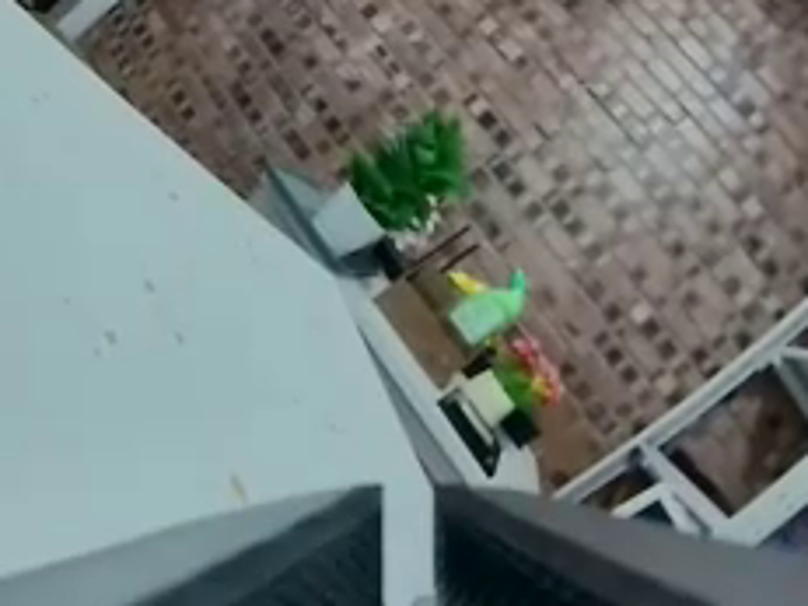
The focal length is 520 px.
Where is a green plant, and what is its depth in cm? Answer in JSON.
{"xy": [414, 176], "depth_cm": 79.7}
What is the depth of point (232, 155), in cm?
159.9
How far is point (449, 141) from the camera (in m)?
0.78
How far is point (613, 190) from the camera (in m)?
1.35
